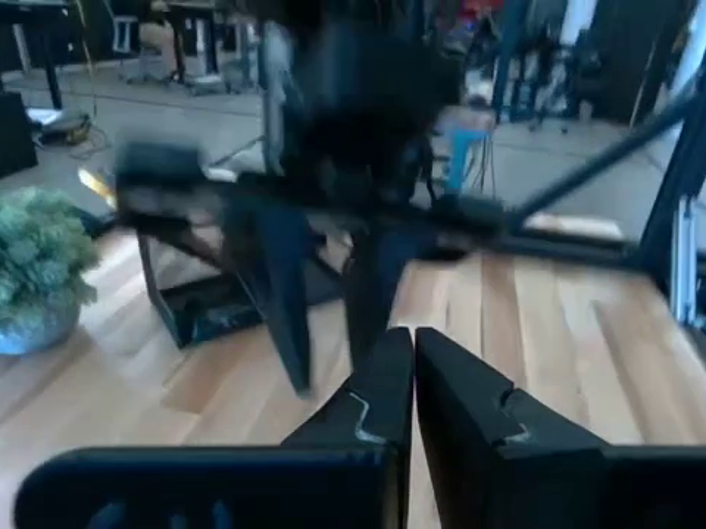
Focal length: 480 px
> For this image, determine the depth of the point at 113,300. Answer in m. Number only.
0.525
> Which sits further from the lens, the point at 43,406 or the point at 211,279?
point at 211,279
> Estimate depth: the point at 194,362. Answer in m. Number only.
0.444
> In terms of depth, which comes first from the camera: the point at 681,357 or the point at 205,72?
point at 681,357
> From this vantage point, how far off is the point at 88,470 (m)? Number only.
0.035
